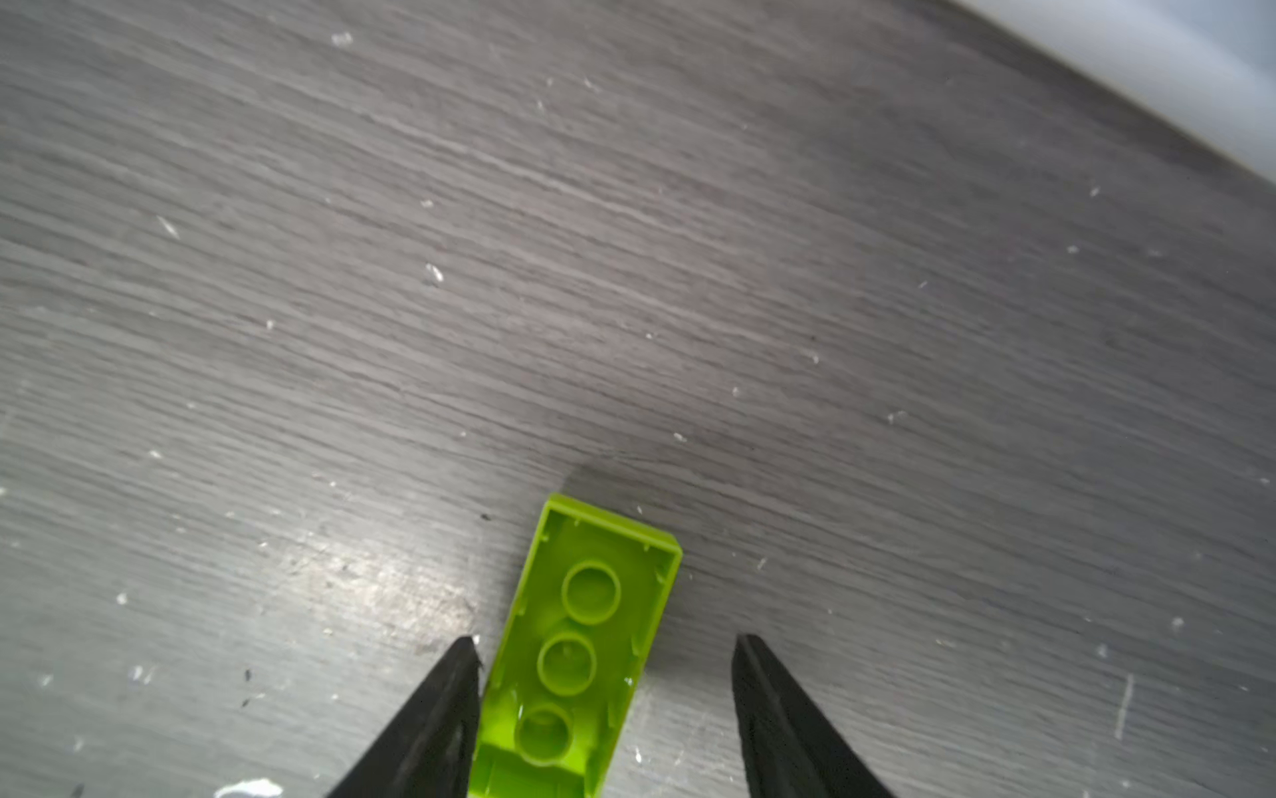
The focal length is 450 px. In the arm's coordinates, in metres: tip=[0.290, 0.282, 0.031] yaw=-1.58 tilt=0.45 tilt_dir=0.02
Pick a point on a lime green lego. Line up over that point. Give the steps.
Lime green lego: pixel (600, 569)
Where the gripper would land: (605, 645)
Error right in the picture ~ -0.001 m
Error up in the picture ~ 0.016 m
Picture right, in the arm's axes = (cos(yaw), sin(yaw)) = (cos(-1.58), sin(-1.58)) = (-0.009, -1.000)
Picture up, in the arm's axes = (-sin(yaw), cos(yaw)) = (1.000, -0.009)
Move = error right * picture right + error up * picture up = -0.001 * (-0.009, -1.000) + 0.016 * (1.000, -0.009) = (0.016, 0.001) m
Target = tip + move = (0.290, 0.282) + (0.016, 0.001) = (0.306, 0.283) m
Distance to move = sqrt(0.016**2 + 0.001**2) = 0.016 m
Lined up before moving (within 0.02 m)? 0.016 < 0.02, so yes
